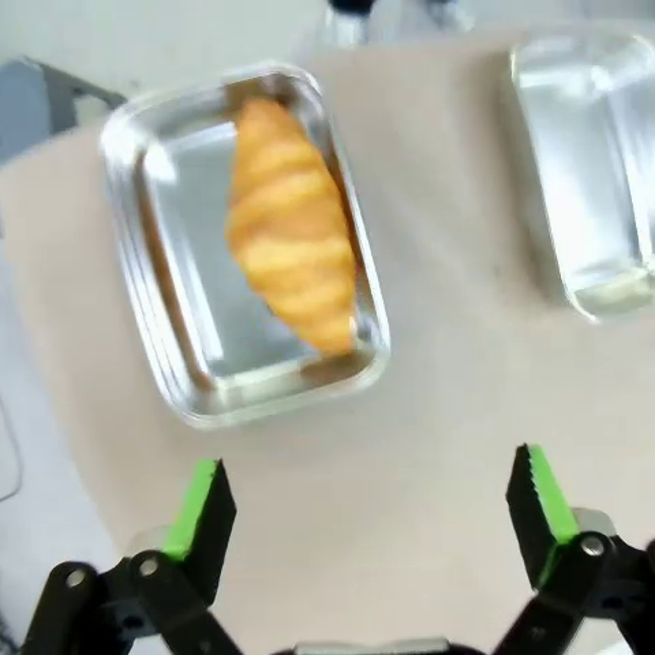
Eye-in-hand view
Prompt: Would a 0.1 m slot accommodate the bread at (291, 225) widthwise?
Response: Yes

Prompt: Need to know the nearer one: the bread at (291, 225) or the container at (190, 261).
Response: Between the bread at (291, 225) and the container at (190, 261), the one more in the foreground is the bread.

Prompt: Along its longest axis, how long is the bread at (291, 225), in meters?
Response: The real-world length of the bread at (291, 225) comes to approximately 0.140 m.

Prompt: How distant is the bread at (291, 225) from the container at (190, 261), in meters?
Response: The segment joining the container at (190, 261) and the bread at (291, 225) has a length of 0.093 m.

